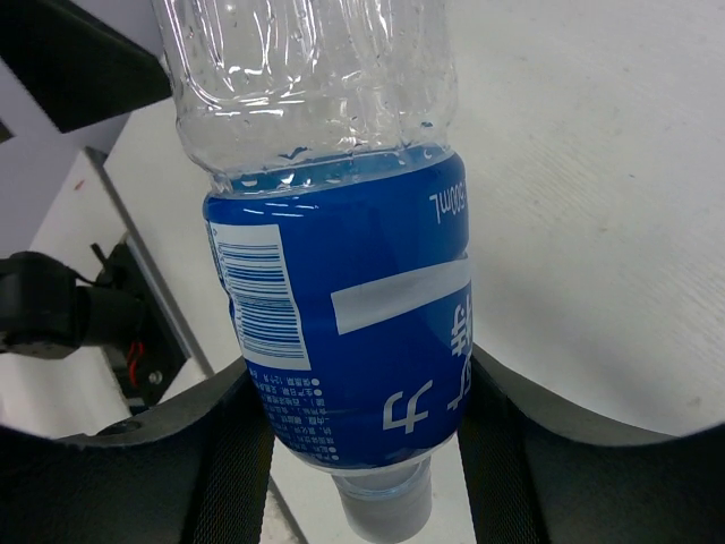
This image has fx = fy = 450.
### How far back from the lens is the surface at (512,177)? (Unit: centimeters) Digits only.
29.3

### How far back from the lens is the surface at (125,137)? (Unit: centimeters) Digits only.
58.4

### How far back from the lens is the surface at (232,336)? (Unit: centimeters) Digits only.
41.8

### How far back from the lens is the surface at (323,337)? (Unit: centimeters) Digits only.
9.2

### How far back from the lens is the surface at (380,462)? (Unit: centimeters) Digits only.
10.4

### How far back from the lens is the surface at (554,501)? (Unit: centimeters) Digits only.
6.4

